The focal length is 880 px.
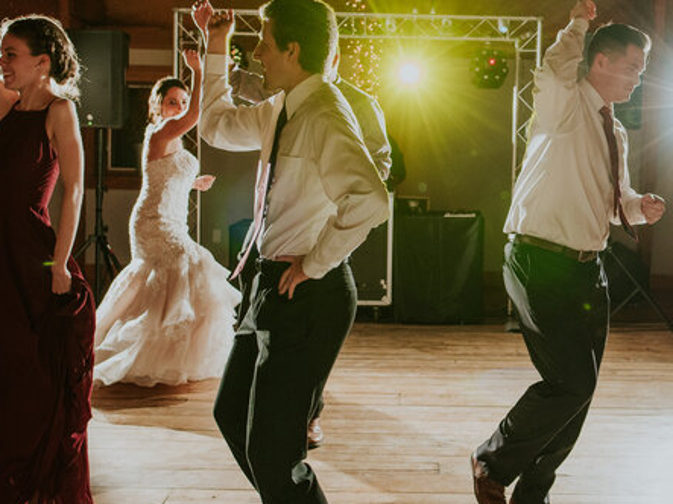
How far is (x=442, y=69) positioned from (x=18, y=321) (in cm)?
734

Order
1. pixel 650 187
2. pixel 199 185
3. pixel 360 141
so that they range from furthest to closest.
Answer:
1. pixel 650 187
2. pixel 199 185
3. pixel 360 141

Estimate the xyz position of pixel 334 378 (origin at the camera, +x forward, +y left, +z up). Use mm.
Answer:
(5443, -10, -752)

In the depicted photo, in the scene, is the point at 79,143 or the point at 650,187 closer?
the point at 79,143

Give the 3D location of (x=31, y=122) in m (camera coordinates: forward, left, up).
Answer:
(3.01, 0.97, 0.43)

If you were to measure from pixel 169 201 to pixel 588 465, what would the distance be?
2.83 m

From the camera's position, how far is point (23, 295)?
303 cm

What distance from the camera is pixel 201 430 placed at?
451 centimetres

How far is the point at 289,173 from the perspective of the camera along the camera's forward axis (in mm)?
2457

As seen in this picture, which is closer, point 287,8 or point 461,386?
point 287,8

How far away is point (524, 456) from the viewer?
313 cm

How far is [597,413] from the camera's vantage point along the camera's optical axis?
4.62 metres

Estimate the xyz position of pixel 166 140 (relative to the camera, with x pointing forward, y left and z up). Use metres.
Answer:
(4.97, 0.91, 0.62)

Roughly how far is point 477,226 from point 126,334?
299cm

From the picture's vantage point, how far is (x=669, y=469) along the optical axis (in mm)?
3774

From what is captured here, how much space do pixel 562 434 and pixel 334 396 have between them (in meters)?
2.11

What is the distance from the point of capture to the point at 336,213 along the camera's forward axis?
91.9 inches

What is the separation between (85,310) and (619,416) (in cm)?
280

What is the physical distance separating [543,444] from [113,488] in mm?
1758

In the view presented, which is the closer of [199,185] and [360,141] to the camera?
[360,141]

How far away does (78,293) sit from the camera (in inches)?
122

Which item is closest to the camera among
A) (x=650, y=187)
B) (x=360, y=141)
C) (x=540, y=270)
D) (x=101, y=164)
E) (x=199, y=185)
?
(x=360, y=141)

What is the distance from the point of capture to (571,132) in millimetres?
3016
